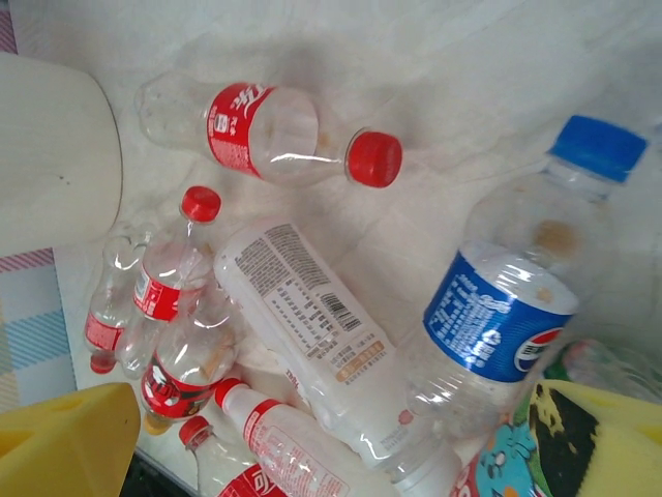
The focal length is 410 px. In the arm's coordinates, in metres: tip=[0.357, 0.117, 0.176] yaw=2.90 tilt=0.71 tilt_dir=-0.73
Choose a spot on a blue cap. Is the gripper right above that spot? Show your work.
Blue cap: pixel (596, 145)
Going straight down, the gripper lands at: (478, 302)
Gap right in the picture ~ 0.038 m
Gap up in the picture ~ 0.065 m
Picture right, in the arm's axes = (cos(yaw), sin(yaw)) = (cos(2.90), sin(2.90)) = (-0.971, 0.239)
Picture up, in the arm's axes = (-sin(yaw), cos(yaw)) = (-0.239, -0.971)
Move = gap right * picture right + gap up * picture up = 0.038 * (-0.971, 0.239) + 0.065 * (-0.239, -0.971) = (-0.052, -0.054) m
Target = tip + move = (0.357, 0.117) + (-0.052, -0.054) = (0.305, 0.063) m
Length of the move = sqrt((-0.052)**2 + (-0.054)**2) = 0.075 m
Lined up (within 0.02 m)? 0.075 >= 0.02, so no
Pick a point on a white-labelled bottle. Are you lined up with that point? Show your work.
White-labelled bottle: pixel (272, 134)
Going straight down, the gripper lands at: (478, 302)
Gap right in the picture ~ -0.125 m
Gap up in the picture ~ 0.082 m
Picture right, in the arm's axes = (cos(yaw), sin(yaw)) = (cos(2.90), sin(2.90)) = (-0.971, 0.239)
Picture up, in the arm's axes = (-sin(yaw), cos(yaw)) = (-0.239, -0.971)
Move = gap right * picture right + gap up * picture up = -0.125 * (-0.971, 0.239) + 0.082 * (-0.239, -0.971) = (0.102, -0.109) m
Target = tip + move = (0.357, 0.117) + (0.102, -0.109) = (0.459, 0.008) m
Length of the move = sqrt(0.102**2 + (-0.109)**2) = 0.149 m
Lined up (within 0.02 m)? 0.149 >= 0.02, so no
